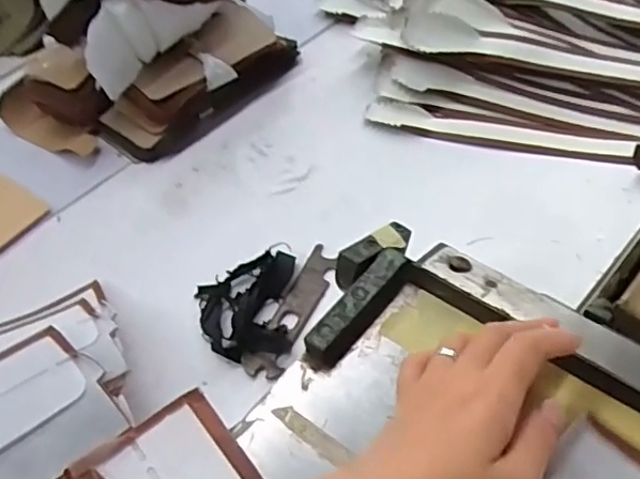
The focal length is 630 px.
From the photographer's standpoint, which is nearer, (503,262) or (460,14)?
(503,262)

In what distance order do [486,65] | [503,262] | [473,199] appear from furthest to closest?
[486,65]
[473,199]
[503,262]

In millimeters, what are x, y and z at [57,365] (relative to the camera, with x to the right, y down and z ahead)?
(-186, 89, 444)

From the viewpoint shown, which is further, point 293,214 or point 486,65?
point 486,65

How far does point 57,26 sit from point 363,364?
494 millimetres

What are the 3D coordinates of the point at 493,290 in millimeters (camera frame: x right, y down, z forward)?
(99, 29, 357)

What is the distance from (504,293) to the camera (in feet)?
1.169

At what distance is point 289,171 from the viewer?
24.28 inches

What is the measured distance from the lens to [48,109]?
653 millimetres

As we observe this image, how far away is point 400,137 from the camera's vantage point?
0.643 meters

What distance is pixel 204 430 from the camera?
32.0 centimetres

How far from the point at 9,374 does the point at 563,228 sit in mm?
457

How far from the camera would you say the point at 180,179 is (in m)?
0.624

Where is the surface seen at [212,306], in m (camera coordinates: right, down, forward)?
(-0.089, 0.055, 0.518)

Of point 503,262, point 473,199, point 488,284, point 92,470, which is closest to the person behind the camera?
point 92,470

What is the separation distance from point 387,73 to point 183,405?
1.528ft

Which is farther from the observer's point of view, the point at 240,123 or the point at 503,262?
the point at 240,123

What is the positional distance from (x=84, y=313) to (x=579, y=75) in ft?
1.715

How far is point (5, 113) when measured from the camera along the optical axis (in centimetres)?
64.3

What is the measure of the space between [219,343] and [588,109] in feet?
1.398

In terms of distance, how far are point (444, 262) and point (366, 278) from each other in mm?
48

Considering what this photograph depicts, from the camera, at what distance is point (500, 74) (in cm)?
65.2

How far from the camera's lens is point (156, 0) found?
596mm
